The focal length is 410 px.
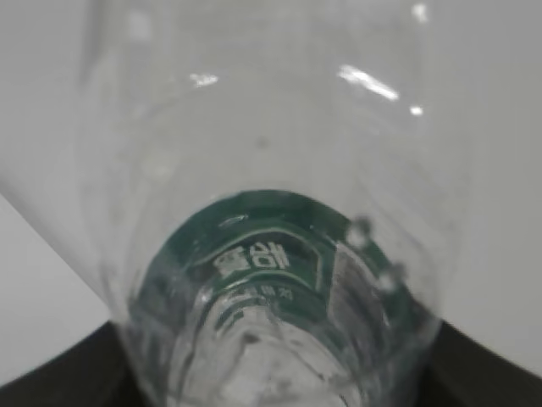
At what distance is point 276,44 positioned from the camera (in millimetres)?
371

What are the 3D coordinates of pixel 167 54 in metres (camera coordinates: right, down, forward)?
(-0.094, -0.120, 0.372)

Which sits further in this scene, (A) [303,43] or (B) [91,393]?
(A) [303,43]

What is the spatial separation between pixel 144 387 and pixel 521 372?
65 mm

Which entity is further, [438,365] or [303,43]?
[303,43]

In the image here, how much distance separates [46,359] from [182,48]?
322 millimetres

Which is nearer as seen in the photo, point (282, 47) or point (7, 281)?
point (282, 47)

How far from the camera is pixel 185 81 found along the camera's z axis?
0.372 meters

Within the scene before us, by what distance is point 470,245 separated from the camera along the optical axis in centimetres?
37.4

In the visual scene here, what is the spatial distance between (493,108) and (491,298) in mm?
165

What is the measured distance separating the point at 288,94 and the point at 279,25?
6.1 cm

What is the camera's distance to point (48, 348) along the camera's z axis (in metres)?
0.417

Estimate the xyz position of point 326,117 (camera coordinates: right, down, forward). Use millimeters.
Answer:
(48, -65, 378)

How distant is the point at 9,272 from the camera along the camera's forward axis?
0.475 m

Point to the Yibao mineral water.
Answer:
(272, 153)

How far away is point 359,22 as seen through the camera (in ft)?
1.217

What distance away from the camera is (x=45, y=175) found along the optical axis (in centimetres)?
44.2

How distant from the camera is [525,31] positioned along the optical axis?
13.57 inches
